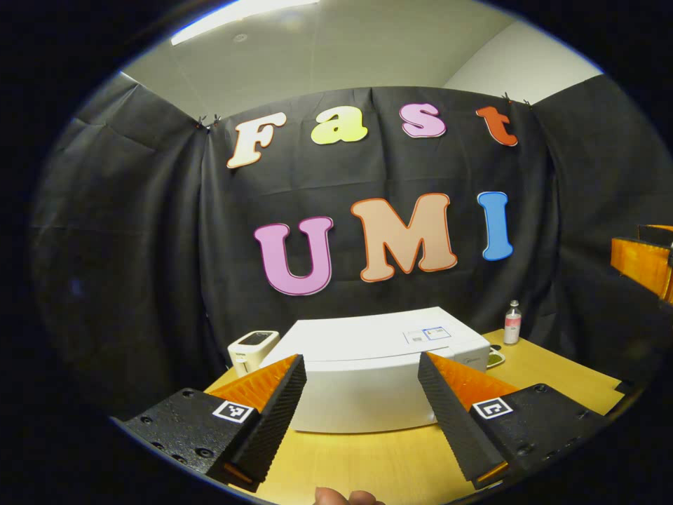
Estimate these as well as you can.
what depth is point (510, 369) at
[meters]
roughly 0.415 meters
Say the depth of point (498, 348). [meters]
roughly 0.556 meters
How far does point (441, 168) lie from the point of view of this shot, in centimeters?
roughly 71.3 centimeters
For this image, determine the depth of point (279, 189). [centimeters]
roughly 79.0 centimeters
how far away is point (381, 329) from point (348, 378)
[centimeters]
roughly 16.8 centimeters
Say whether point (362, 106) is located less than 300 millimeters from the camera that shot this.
no
